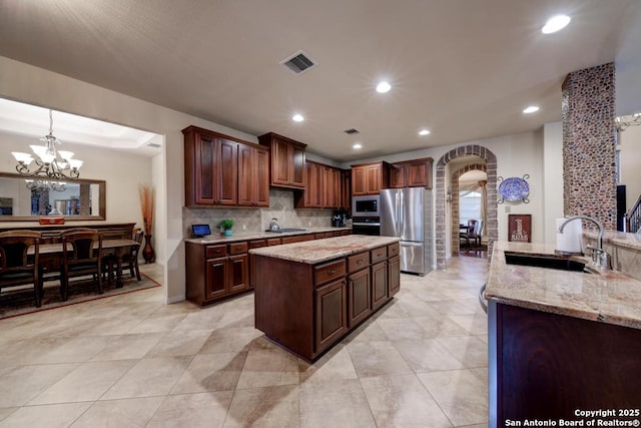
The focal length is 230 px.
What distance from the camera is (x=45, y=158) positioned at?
12.4 ft

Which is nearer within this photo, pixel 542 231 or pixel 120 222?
pixel 542 231

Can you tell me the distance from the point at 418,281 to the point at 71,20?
5.00 m

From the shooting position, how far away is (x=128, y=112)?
279 cm

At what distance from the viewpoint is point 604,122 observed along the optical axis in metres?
2.14

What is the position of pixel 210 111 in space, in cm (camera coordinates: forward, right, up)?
(323, -152, 142)

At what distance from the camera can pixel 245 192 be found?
3705 millimetres

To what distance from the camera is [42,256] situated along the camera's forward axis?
10.3 ft

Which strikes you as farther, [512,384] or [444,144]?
[444,144]

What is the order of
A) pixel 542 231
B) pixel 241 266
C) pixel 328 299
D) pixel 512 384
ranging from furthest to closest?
pixel 542 231
pixel 241 266
pixel 328 299
pixel 512 384

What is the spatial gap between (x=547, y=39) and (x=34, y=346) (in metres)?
5.13

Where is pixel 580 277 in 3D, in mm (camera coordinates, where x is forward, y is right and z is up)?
(1196, 1335, -324)

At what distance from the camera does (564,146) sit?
242cm

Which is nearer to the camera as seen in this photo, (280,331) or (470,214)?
(280,331)

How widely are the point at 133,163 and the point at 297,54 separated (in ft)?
18.3

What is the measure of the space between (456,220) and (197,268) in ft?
21.7

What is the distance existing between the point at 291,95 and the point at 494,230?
426cm

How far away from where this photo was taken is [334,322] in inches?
79.9

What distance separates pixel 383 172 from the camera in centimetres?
507

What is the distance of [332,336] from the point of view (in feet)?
6.58

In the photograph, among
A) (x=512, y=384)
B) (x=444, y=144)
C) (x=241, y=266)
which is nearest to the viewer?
(x=512, y=384)

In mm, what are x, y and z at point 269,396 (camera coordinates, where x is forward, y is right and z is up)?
(1559, -338, -1220)

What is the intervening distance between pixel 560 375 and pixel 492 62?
248 centimetres
